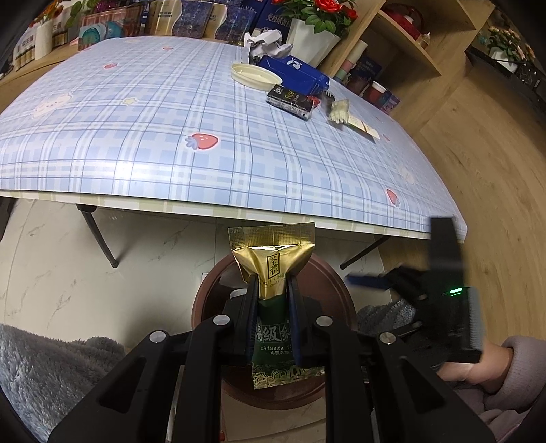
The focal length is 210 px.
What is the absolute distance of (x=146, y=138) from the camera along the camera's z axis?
0.147 metres

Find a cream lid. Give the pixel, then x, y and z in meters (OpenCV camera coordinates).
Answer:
(256,73), at (-0.028, -0.284, 0.315)

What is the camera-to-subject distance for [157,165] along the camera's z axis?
14.7cm

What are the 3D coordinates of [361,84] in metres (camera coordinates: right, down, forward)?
(0.364, -0.576, 0.653)

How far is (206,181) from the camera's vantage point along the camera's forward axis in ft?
0.537

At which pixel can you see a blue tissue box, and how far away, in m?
[297,73], 0.310 m

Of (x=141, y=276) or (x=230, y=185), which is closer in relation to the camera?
(x=230, y=185)

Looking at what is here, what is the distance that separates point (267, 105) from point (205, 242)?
19.45 inches

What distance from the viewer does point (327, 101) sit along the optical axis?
0.346 m

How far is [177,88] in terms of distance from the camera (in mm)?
207

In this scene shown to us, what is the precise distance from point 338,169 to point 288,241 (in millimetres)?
145

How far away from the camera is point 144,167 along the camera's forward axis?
0.468 feet

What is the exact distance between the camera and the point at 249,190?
0.179m

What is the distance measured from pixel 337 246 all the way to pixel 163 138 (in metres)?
0.816

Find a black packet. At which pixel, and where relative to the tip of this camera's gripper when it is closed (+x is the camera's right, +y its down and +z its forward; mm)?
[293,101], offset (32, -211, 126)

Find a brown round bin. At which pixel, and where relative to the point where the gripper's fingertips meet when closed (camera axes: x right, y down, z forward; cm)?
(333, 290), offset (10.9, 7.8, 21.6)

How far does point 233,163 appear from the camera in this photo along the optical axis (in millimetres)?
173

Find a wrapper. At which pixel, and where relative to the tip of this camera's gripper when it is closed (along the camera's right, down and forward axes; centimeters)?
(341, 111), offset (11.4, -22.1, 16.0)

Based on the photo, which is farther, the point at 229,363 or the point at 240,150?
the point at 240,150

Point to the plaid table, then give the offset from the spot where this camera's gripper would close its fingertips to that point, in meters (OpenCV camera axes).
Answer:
(137, 136), offset (-0.117, -0.113, 0.014)

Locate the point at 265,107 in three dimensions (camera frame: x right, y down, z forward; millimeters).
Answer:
(-8, -160, 251)

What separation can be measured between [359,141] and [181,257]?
22.04 inches

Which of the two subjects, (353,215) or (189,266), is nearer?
(353,215)
